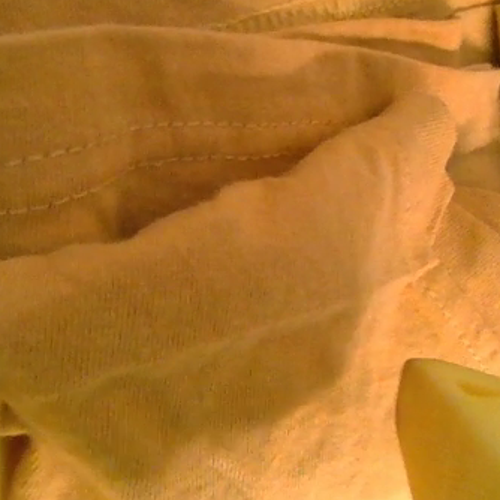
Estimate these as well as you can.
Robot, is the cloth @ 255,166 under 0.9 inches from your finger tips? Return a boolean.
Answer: False
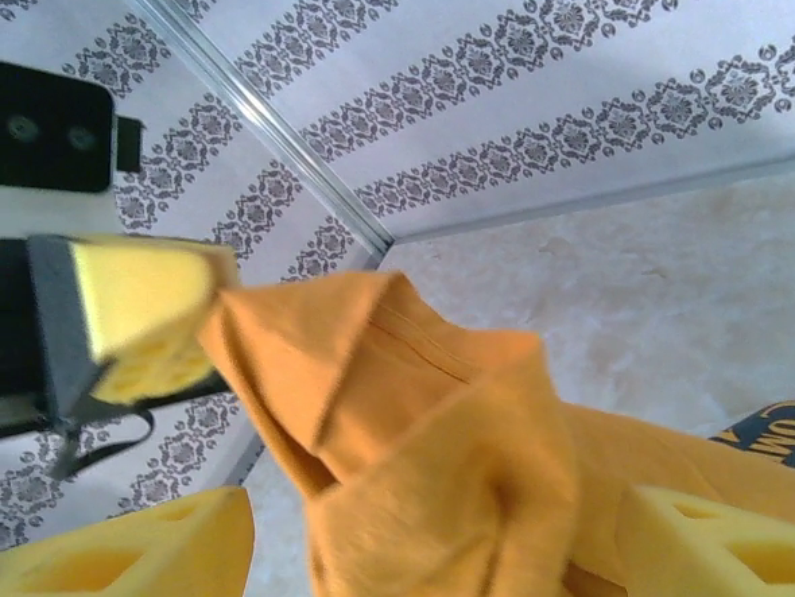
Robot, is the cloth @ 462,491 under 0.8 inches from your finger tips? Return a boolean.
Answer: False
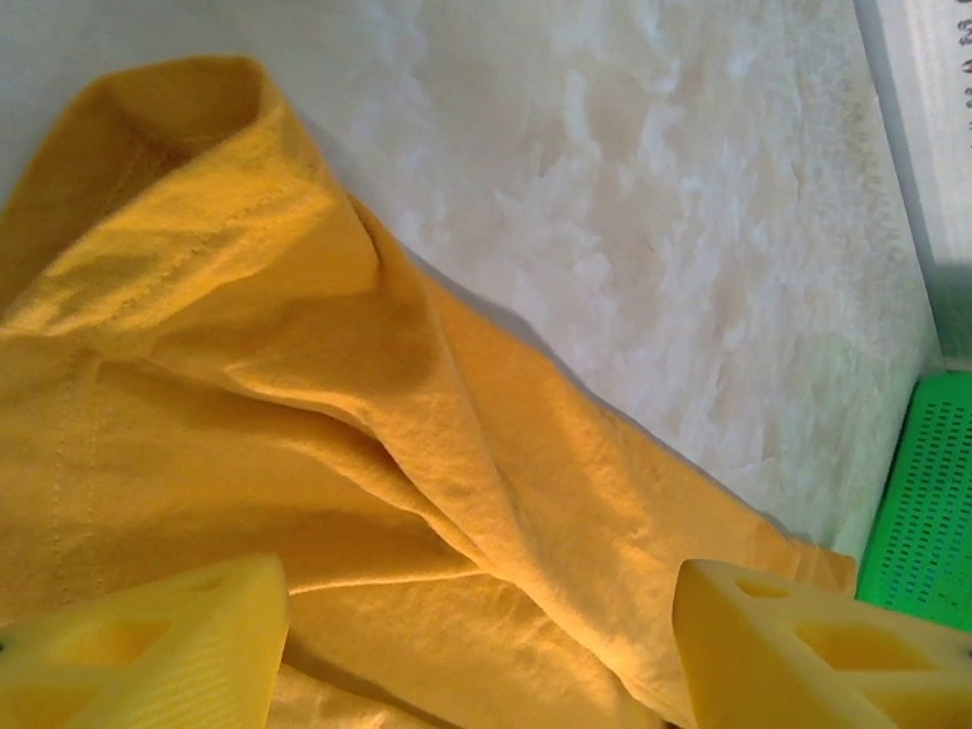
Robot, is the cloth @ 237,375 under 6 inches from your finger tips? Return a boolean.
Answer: True
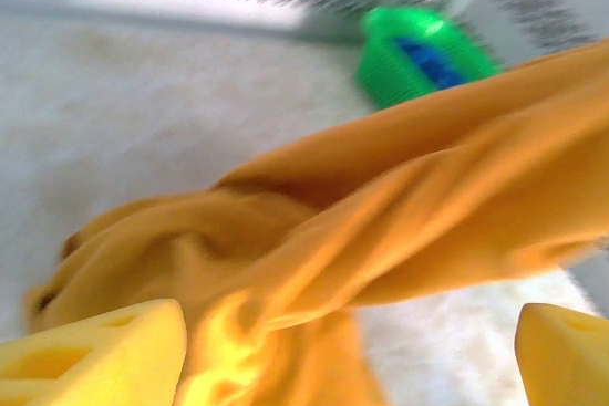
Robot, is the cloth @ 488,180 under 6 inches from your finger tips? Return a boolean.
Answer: True
